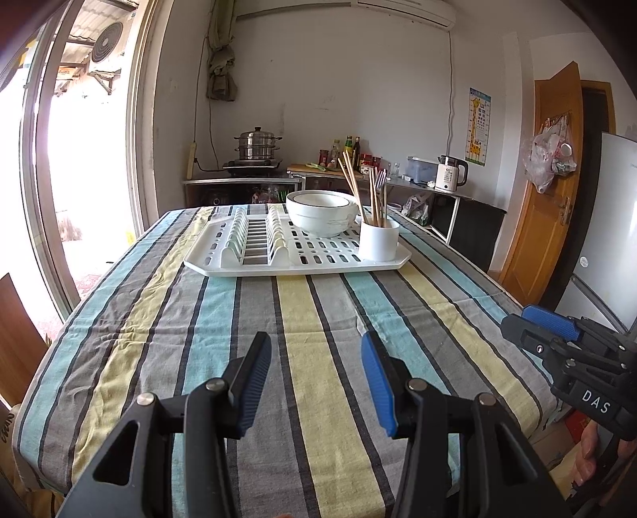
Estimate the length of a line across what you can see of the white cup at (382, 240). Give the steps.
True span ≈ 6.5 cm
Opposite edges: (359, 238), (397, 242)
Span in pixels = sqrt((397 - 359)^2 + (242 - 238)^2) = 38 px
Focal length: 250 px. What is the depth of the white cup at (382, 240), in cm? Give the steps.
Depth = focal length * true span / span in pixels = 250 * 6.5 / 38 = 42.8 cm
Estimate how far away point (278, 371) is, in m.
0.215
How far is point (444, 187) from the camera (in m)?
1.322
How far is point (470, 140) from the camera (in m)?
1.517
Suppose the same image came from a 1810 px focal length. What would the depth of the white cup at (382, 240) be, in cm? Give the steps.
Depth = focal length * true span / span in pixels = 1810 * 6.5 / 38 = 309.6 cm
